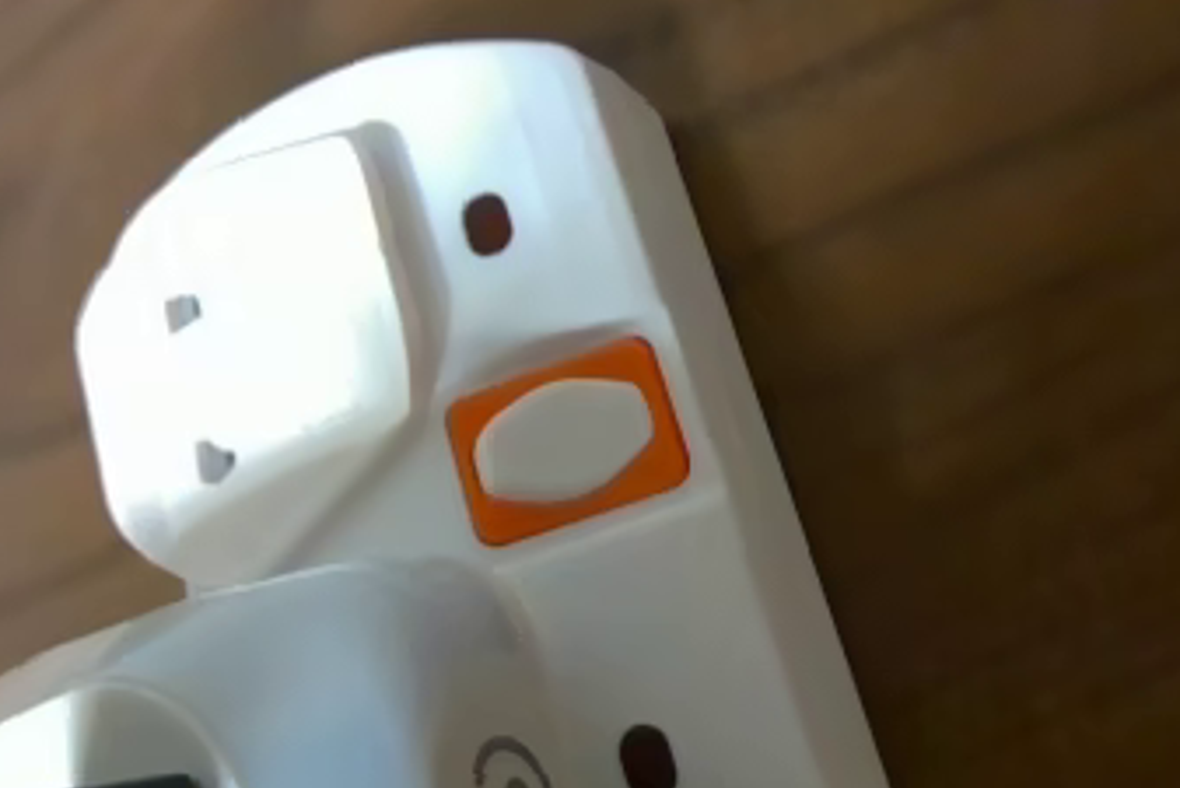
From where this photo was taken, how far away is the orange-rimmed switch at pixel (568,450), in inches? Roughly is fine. Depth: 4 in.
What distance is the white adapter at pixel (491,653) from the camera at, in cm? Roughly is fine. Its depth is about 9 cm.
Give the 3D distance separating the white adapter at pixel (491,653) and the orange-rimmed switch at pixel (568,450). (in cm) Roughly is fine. They're about 3 cm apart.
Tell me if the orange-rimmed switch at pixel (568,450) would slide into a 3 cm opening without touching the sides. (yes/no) yes
